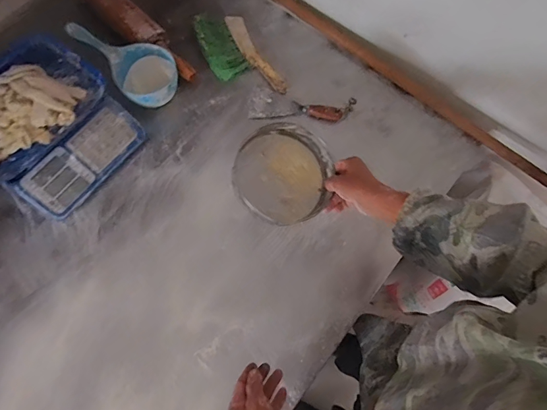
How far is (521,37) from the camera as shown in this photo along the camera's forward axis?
669mm

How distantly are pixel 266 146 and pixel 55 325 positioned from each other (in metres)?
0.50

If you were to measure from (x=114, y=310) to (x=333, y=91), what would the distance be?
64.6 centimetres

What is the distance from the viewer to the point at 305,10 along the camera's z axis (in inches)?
36.26

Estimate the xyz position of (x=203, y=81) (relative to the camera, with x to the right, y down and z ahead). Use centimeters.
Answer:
(-15.9, -28.2, 88.7)

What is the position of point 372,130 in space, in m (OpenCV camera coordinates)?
(0.219, -0.166, 0.862)

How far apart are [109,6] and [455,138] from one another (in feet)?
2.70

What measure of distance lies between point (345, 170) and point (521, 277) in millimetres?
281

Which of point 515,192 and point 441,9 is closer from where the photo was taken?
point 441,9

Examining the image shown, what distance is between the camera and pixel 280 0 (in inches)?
36.85

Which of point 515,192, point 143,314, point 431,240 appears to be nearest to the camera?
point 431,240

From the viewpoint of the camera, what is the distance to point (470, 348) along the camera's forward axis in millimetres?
337

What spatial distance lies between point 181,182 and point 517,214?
601 millimetres

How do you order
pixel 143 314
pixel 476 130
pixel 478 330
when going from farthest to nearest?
1. pixel 476 130
2. pixel 143 314
3. pixel 478 330

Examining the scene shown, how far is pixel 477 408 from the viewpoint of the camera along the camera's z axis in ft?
0.97

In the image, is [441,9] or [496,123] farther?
[496,123]

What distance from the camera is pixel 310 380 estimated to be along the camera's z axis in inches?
27.32

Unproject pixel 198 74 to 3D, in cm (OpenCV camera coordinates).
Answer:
(-17.4, -30.1, 89.3)

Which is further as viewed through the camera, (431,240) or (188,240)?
(188,240)

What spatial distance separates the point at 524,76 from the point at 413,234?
1.449ft

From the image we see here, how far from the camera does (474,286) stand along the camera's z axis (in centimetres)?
52.4

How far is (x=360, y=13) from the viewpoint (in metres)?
0.86

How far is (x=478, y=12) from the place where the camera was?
2.228ft
